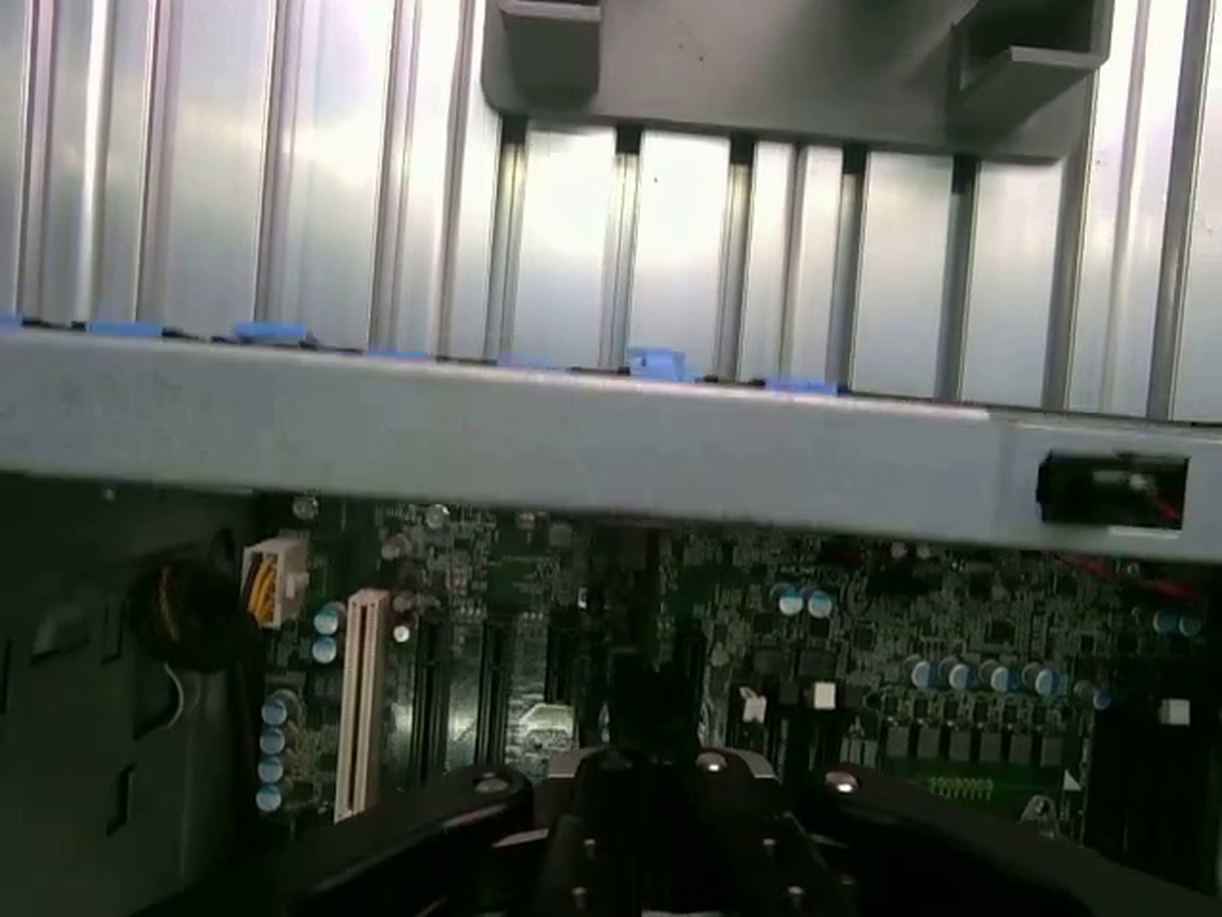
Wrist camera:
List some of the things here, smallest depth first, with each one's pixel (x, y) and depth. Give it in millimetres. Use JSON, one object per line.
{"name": "gray plastic bracket", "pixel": [995, 79], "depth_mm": 229}
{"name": "green circuit board", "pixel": [982, 679], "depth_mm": 246}

